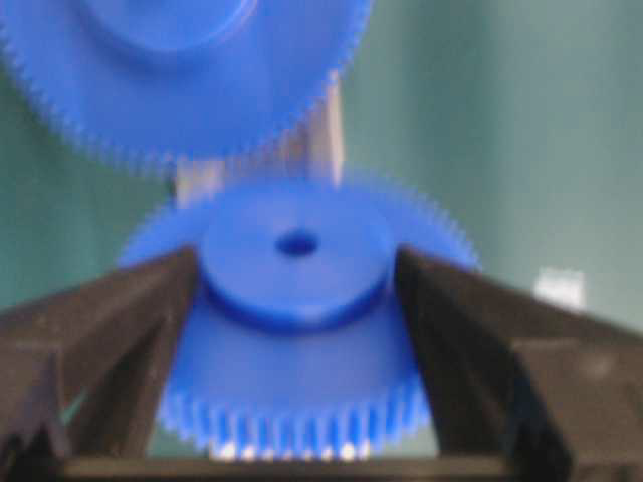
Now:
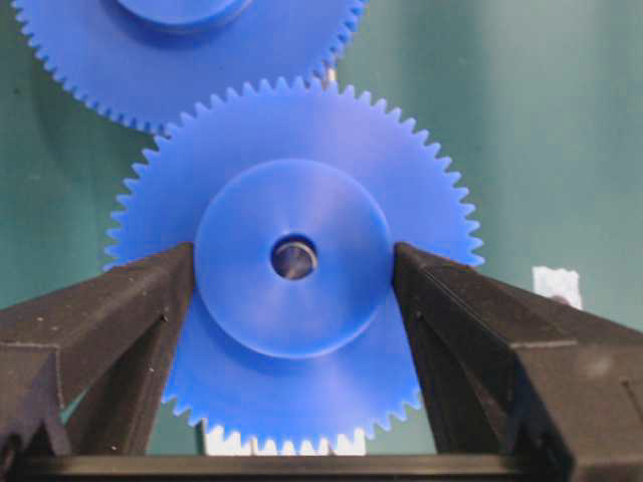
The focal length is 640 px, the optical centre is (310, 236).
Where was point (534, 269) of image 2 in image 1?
hidden
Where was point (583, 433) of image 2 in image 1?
on the gripper
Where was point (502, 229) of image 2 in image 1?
hidden
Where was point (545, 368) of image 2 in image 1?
on the gripper
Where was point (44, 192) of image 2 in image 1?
hidden
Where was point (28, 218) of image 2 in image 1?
hidden
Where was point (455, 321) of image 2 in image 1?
on the gripper
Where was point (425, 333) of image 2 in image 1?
on the gripper
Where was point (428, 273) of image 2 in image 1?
on the gripper
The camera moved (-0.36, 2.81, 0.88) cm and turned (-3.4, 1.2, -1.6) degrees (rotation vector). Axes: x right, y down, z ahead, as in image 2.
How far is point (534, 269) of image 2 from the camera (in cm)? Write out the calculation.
In image 1: hidden, so can't triangulate
Depth by eye ~ 23.9 cm
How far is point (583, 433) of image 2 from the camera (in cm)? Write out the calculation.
In image 1: it moves with the camera, so can't triangulate
Depth by eye ~ 7.5 cm
